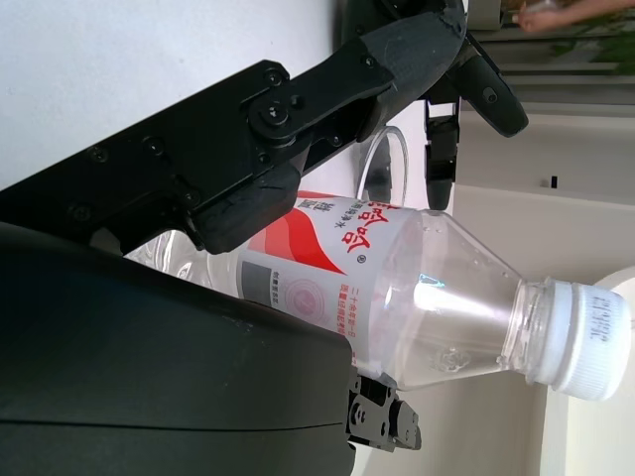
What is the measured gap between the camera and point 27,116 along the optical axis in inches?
4.69

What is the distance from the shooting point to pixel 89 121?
5.35 inches
